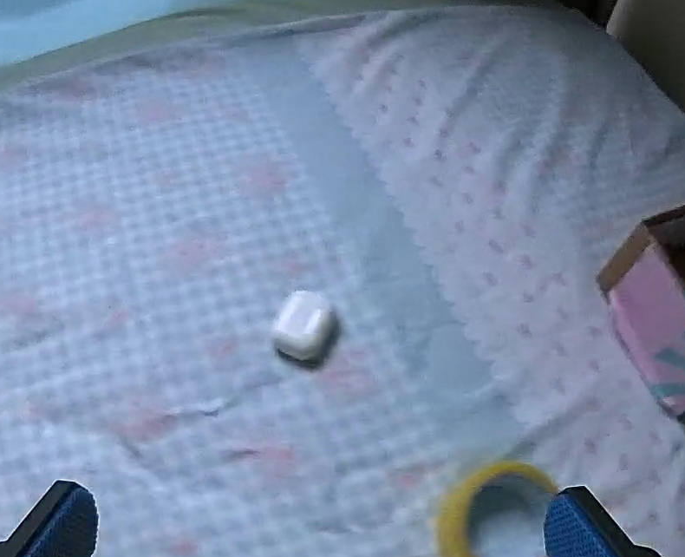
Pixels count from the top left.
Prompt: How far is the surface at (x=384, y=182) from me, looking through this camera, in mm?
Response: 537mm

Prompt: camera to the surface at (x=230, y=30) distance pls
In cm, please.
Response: 65cm

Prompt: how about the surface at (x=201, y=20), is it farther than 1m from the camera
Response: No

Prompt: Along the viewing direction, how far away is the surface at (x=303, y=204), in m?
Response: 0.51m

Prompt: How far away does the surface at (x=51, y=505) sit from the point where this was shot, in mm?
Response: 86mm

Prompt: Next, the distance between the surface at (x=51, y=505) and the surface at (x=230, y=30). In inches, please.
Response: 27in

